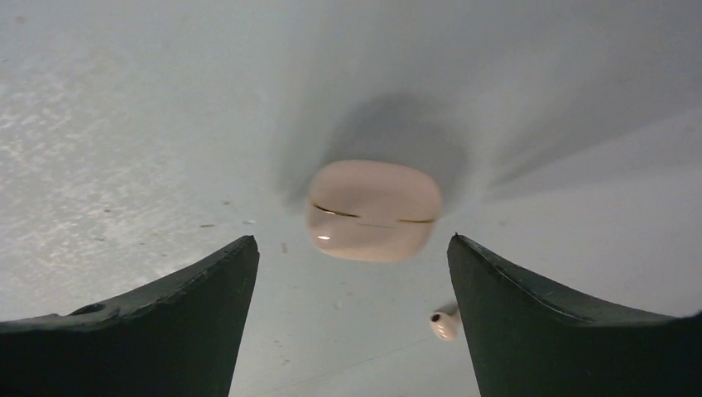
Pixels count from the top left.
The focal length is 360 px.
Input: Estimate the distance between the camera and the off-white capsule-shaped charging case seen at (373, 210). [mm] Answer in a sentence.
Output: The camera is separated from the off-white capsule-shaped charging case seen at (373, 210) by 138 millimetres.
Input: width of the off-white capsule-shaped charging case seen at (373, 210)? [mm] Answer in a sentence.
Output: To fit around the off-white capsule-shaped charging case seen at (373, 210), the fingers should spread 54 millimetres.
